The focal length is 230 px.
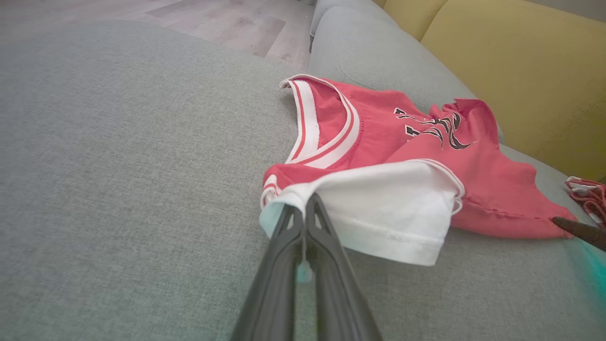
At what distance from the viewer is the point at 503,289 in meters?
0.19

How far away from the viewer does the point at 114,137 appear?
6.82 inches

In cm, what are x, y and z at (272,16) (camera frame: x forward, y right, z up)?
(199.5, -26.6, 143.9)

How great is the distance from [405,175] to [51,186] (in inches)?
8.58

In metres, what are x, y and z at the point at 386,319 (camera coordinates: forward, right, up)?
(0.146, 0.054, -0.089)

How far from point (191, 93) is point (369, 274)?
235 millimetres

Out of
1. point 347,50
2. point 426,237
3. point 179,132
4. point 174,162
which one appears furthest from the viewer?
point 347,50

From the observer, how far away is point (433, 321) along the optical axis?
156mm

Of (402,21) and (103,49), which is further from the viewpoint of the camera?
(402,21)

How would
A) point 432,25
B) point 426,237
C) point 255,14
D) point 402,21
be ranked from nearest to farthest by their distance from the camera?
point 426,237, point 432,25, point 402,21, point 255,14

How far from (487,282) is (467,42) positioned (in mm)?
1200

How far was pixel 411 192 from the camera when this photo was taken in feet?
0.44

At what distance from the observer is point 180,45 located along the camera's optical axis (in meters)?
0.32

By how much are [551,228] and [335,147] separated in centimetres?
26.3

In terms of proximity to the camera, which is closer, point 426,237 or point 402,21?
point 426,237

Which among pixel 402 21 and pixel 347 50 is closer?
pixel 347 50

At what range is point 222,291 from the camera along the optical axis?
132mm

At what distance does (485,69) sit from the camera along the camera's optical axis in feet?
2.78

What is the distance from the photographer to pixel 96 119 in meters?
0.18

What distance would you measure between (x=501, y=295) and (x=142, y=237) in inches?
10.67

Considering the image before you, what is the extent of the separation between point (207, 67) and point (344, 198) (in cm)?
26.2

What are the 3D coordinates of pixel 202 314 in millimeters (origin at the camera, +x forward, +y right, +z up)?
(123, -55, -73)

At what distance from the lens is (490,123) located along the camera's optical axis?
1.189 feet
